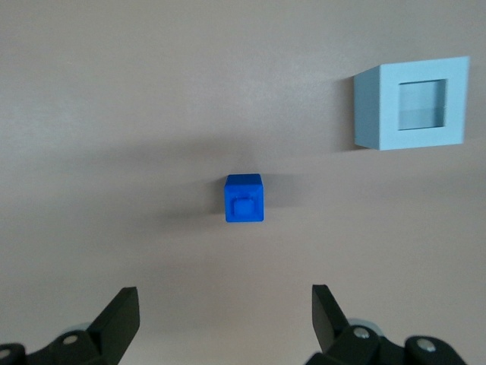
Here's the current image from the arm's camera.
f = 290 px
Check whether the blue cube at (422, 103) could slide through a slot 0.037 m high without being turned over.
no
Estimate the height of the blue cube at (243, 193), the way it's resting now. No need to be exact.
It's 0.08 m tall.
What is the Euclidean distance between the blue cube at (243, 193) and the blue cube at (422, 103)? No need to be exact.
Roughly 0.22 m in a straight line.
